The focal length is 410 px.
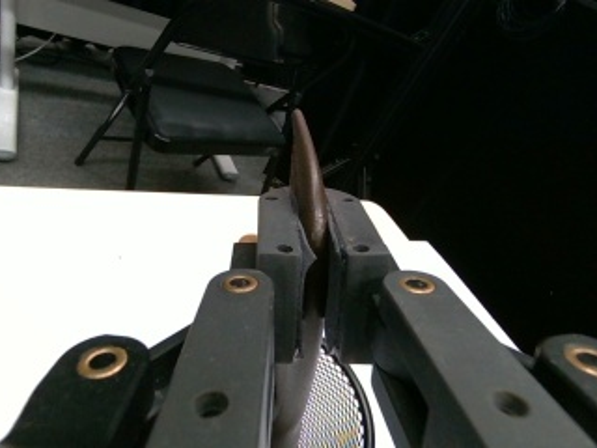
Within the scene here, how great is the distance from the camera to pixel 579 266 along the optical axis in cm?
101.2

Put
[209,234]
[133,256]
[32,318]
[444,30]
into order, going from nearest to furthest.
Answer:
[32,318], [133,256], [209,234], [444,30]

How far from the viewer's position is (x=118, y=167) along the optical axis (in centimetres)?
135.3

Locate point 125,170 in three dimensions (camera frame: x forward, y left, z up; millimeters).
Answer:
(1353, 591, 182)

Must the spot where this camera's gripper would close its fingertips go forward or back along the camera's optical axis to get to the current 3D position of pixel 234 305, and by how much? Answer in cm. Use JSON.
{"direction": "back", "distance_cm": 4.2}

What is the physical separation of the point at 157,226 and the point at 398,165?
115.0 centimetres

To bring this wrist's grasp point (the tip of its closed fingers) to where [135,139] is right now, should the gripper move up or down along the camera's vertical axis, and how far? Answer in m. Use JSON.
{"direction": "up", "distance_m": 0.196}

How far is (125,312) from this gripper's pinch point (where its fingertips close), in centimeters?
21.5

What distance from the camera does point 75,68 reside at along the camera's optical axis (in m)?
1.66

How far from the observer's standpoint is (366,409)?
0.19 m

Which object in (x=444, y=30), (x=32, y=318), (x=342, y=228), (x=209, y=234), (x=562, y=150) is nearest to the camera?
(x=342, y=228)

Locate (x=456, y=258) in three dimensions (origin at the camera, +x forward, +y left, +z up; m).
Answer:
(1.263, -0.481, -0.106)

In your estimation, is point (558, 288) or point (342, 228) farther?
point (558, 288)

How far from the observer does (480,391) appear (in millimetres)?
54

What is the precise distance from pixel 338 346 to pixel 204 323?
0.04 metres

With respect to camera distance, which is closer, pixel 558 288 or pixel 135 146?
pixel 135 146

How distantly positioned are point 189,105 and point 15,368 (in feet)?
2.78

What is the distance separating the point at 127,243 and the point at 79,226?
0.137ft

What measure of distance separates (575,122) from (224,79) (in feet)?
3.00

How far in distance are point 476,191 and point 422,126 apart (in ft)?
0.92

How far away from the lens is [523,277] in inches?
43.91

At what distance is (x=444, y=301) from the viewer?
2.84 inches

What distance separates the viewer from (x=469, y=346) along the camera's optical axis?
0.202 feet

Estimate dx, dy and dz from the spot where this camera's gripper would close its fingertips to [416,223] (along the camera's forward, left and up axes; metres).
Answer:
(1.251, -0.386, 0.005)

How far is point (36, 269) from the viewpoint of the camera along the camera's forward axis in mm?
268

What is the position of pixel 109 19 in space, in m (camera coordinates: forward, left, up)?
(1.304, 0.629, 0.677)
